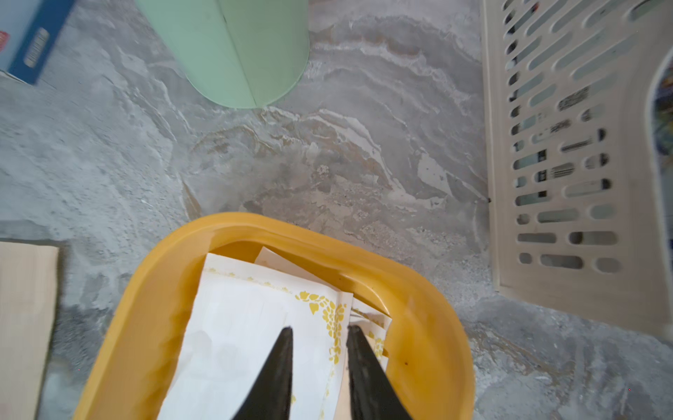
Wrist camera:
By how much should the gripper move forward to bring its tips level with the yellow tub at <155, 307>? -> 0.8 inches
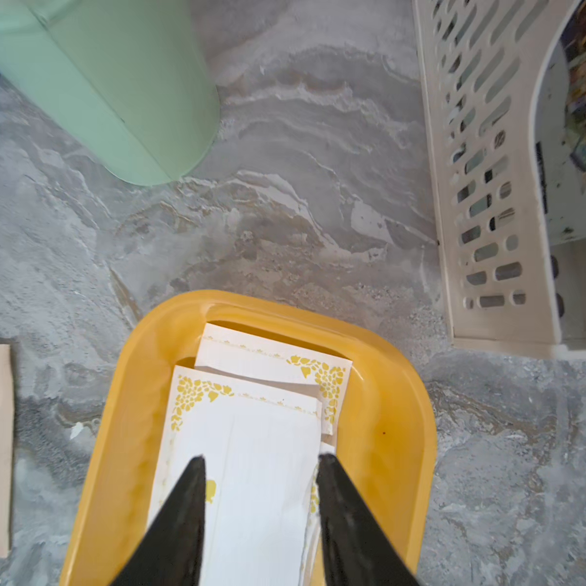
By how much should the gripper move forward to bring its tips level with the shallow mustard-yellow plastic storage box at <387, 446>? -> 2.8 inches
